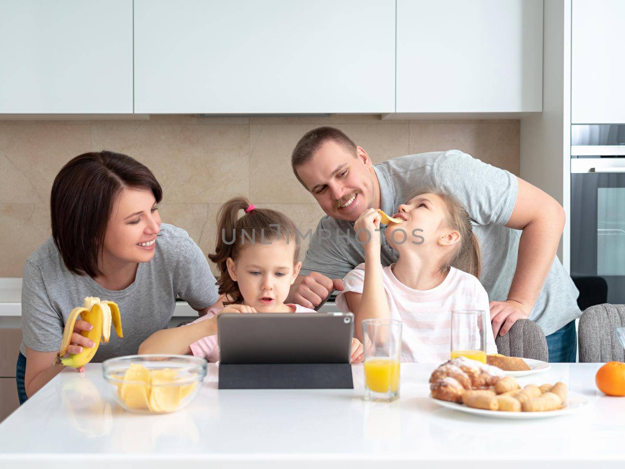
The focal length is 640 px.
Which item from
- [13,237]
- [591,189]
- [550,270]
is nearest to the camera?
[550,270]

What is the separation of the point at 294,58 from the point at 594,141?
1267 millimetres

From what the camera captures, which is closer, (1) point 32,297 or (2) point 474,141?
(1) point 32,297

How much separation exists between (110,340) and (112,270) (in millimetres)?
192

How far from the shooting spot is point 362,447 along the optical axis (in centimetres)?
80

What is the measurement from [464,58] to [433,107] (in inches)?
9.4

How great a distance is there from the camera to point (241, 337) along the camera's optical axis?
1093 mm

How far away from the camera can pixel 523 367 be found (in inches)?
47.1

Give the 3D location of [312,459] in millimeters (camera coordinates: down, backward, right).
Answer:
(273, -779, 1)

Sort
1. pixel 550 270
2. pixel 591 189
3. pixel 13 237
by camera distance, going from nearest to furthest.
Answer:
pixel 550 270
pixel 591 189
pixel 13 237

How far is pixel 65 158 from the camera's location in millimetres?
3081

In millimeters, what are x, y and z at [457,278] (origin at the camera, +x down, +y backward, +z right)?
(120, -1725, 392)

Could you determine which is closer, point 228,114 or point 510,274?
point 510,274

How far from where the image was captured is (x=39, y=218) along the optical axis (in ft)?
10.1

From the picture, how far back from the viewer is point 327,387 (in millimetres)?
1106

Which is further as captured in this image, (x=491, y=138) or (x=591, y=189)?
(x=491, y=138)

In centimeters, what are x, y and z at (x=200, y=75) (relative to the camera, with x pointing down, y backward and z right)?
(-67, -270, -47)

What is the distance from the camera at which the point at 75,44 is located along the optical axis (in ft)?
8.78

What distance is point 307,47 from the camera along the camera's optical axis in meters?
2.70

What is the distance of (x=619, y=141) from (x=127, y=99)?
203cm

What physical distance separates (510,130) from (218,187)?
1446 millimetres

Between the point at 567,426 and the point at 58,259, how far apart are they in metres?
1.33

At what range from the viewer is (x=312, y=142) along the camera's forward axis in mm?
1952
